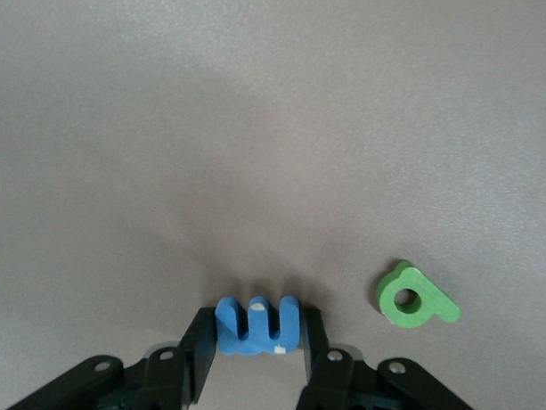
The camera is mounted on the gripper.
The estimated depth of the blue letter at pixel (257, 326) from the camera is 14.3 centimeters.
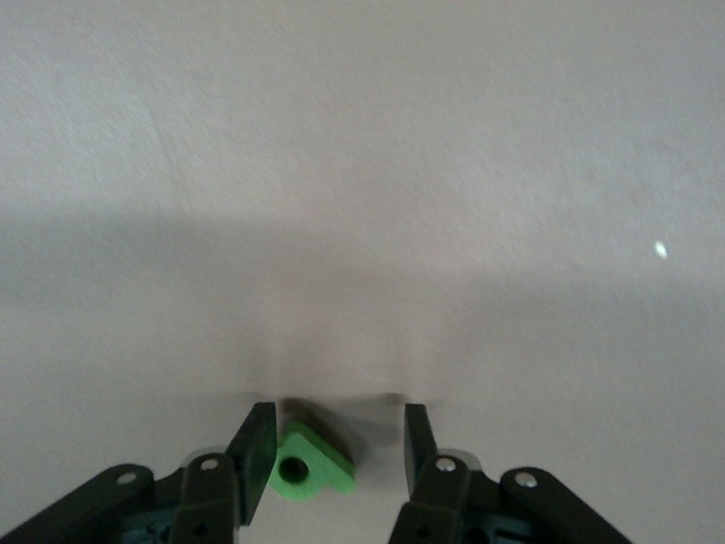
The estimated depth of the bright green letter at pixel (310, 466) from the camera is 15.6 centimeters.
